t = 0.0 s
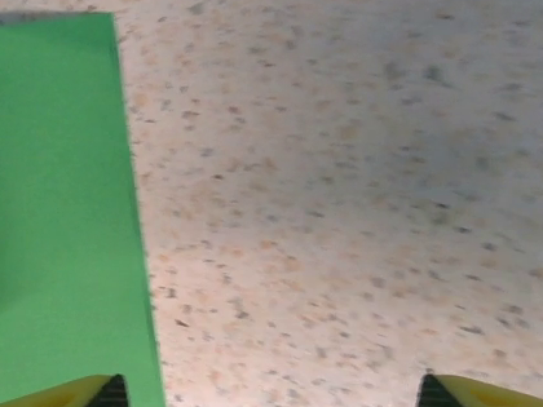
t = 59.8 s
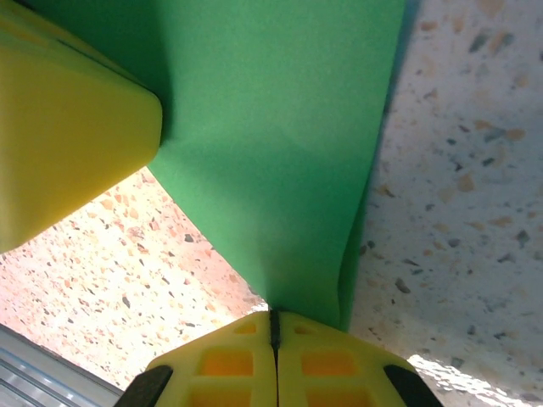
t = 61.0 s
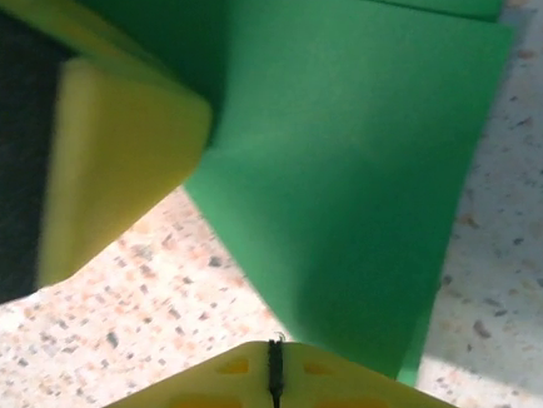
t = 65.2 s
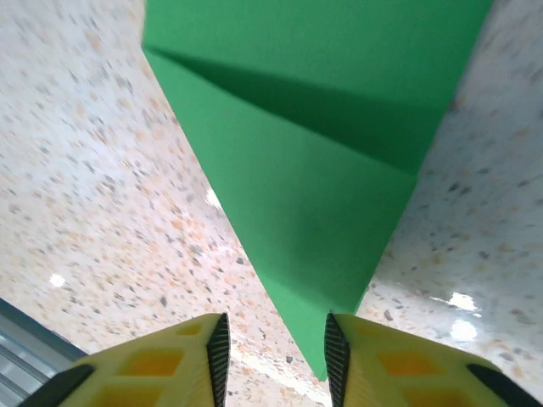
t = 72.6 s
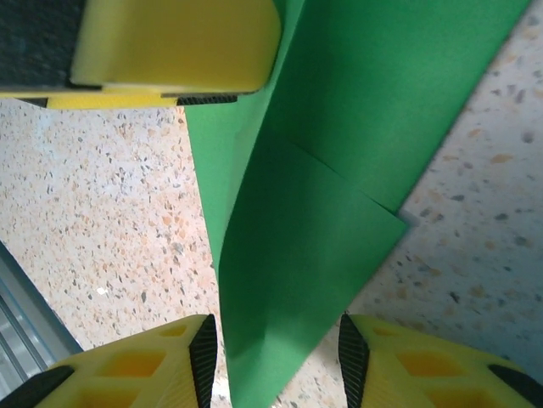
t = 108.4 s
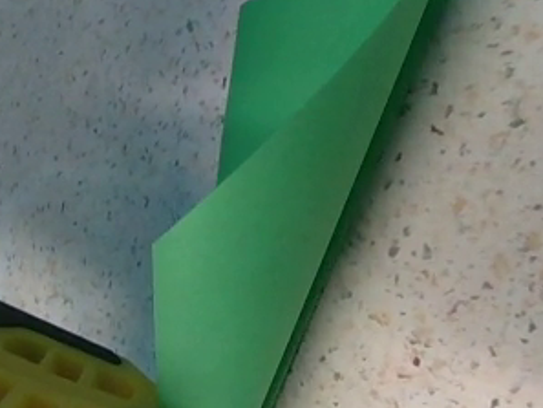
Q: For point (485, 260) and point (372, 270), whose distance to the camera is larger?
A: Point (372, 270)
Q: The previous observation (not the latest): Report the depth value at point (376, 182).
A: ~9.1 cm
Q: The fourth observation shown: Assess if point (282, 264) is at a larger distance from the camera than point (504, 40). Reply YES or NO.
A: YES
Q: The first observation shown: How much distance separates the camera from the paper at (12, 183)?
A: ~17.7 cm
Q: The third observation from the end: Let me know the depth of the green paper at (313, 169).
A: ~10.5 cm
